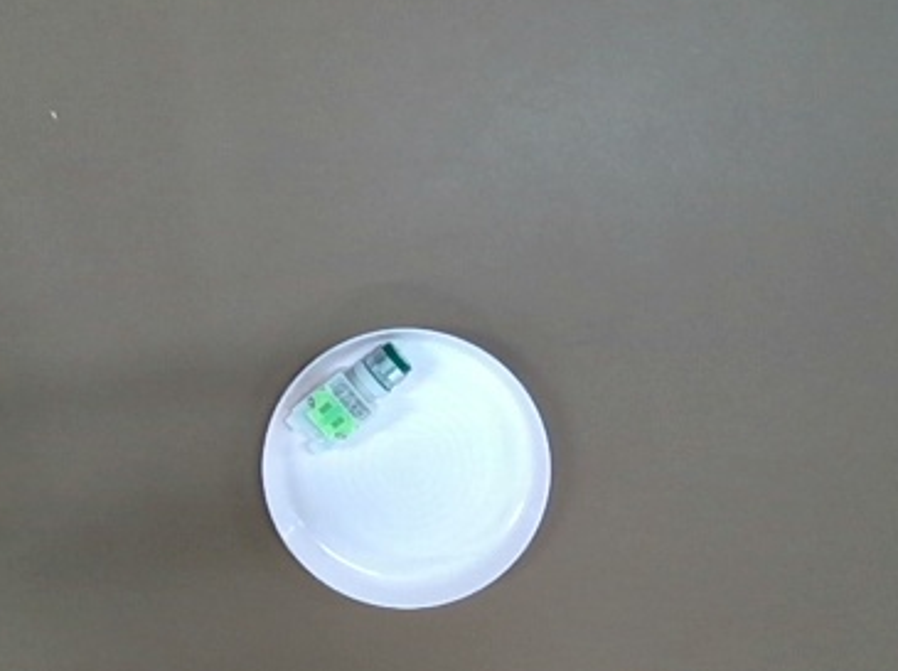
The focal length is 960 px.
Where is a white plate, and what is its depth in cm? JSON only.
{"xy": [412, 514], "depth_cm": 62.7}
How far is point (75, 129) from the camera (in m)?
0.601
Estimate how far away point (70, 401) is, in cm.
62.6
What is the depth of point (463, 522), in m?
0.627
